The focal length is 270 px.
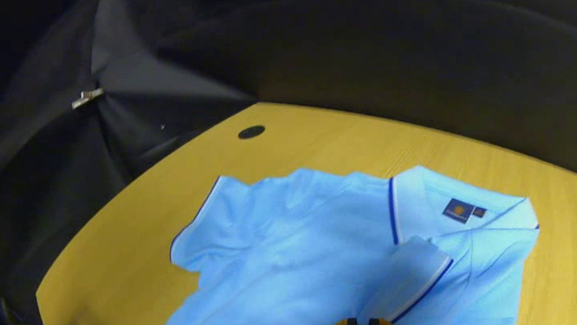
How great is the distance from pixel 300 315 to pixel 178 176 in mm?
355

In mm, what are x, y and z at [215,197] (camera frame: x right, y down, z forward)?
(-93, 45, 314)

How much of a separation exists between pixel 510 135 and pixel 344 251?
1.022ft

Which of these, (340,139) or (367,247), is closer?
(367,247)

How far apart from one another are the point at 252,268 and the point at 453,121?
358 mm

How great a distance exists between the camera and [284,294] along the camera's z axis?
0.192 m

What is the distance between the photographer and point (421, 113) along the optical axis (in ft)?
1.203

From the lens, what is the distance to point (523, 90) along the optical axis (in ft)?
0.723

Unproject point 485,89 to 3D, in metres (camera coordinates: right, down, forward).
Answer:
(0.249, -0.127, 0.263)

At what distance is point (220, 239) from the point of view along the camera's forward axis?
26.3cm

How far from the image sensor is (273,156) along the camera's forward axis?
1.315 ft

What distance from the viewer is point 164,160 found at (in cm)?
52.8

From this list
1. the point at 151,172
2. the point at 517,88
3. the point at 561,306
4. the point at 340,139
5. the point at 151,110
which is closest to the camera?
the point at 561,306

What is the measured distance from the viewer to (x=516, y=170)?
0.248 meters

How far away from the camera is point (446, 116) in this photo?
1.109 ft

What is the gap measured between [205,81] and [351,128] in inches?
16.02

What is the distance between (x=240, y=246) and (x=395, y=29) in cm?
35.9

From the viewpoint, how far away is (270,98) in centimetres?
58.9

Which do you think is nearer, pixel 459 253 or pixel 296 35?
pixel 459 253

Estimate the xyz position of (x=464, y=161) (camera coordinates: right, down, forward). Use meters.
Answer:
(0.230, -0.010, 0.286)

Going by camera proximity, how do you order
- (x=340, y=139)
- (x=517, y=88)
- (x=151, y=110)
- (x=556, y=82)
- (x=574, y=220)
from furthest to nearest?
(x=151, y=110)
(x=340, y=139)
(x=517, y=88)
(x=556, y=82)
(x=574, y=220)

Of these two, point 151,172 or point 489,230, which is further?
point 151,172

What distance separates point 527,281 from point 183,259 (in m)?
0.335
